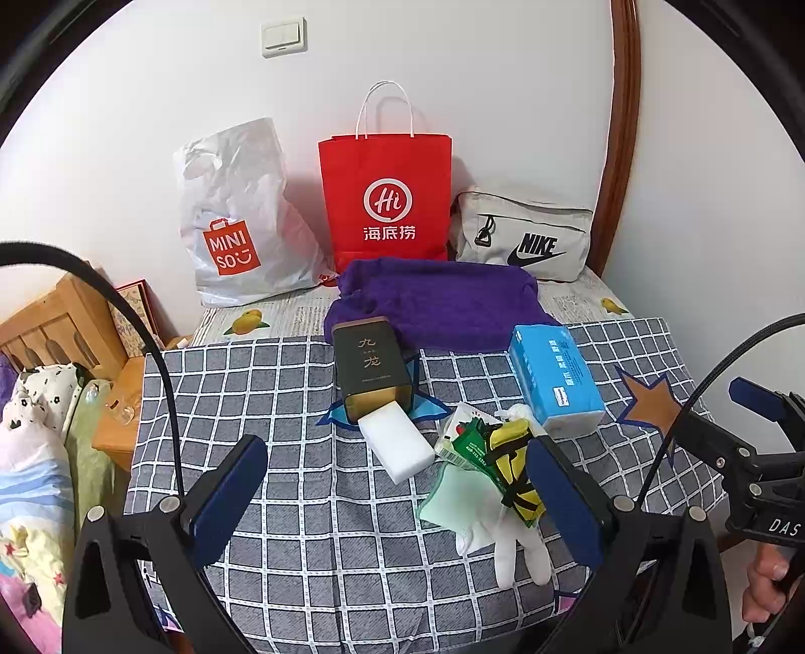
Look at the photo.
Question: I need the width of the white sponge block. Answer in a sentence.
Answer: The span of the white sponge block from edge to edge is 0.052 metres.

Question: What's the depth of the grey checked bedspread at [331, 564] in this frame? Answer in a sentence.
Answer: The grey checked bedspread lies at roughly 0.239 metres from the camera.

Question: Can you tell how far the white sponge block is from the camera? Answer in a sentence.
Answer: In this image, the depth of the white sponge block is roughly 0.302 metres.

